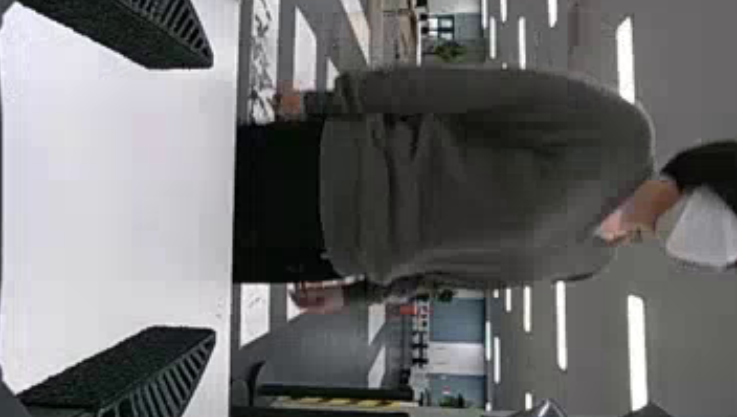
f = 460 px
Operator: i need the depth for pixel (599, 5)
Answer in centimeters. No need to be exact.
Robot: About 459 cm.
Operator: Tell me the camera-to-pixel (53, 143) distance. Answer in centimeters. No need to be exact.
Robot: Approximately 34 cm.
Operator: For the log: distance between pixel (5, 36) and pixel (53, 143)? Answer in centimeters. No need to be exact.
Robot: Best guess: 8 cm.
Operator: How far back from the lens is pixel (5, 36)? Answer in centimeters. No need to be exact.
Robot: Pixel (5, 36) sits about 30 cm away.
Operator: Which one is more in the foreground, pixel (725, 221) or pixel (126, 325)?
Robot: Pixel (126, 325) is nearer the lens.
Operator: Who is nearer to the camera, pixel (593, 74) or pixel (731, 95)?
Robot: pixel (731, 95)
